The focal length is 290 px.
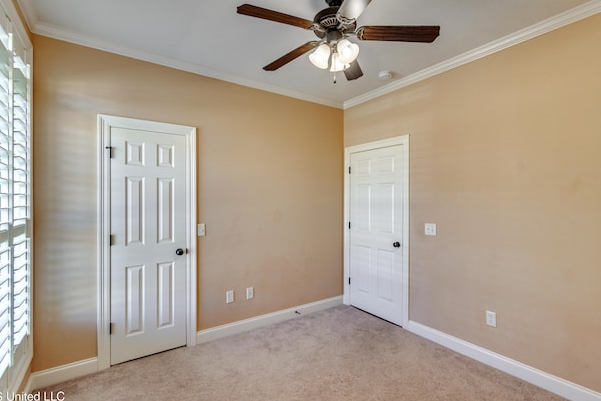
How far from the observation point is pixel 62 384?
216 centimetres

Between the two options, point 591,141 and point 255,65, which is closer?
point 591,141

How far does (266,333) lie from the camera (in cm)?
302

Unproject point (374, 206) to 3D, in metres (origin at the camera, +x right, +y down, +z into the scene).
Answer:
(0.87, 0.07, 3.46)

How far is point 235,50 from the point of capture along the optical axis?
2.50 meters

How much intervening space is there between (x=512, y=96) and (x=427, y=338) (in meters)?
2.29

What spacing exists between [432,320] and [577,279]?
122cm

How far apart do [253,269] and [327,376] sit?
4.22 ft

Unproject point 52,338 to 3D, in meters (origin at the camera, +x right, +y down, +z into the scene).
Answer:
(-1.86, 1.03, 2.17)

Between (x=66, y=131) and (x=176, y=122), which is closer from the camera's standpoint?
(x=66, y=131)

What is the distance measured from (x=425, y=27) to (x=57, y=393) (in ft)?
10.9

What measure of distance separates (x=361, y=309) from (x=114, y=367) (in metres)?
2.61

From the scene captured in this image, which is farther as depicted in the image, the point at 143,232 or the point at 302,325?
the point at 302,325

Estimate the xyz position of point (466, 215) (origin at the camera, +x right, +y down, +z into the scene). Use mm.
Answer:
(1476, 134, 2625)

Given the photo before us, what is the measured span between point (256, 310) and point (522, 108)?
3.04 m

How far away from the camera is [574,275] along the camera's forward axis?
2043 mm

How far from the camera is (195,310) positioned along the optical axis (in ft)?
9.11

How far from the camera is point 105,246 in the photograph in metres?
2.34

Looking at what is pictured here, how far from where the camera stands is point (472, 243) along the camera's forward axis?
258 cm

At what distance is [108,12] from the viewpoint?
2001 millimetres

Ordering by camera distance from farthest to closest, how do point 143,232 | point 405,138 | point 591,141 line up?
point 405,138
point 143,232
point 591,141

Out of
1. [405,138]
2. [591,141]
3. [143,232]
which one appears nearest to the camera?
[591,141]

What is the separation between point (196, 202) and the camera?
278 cm
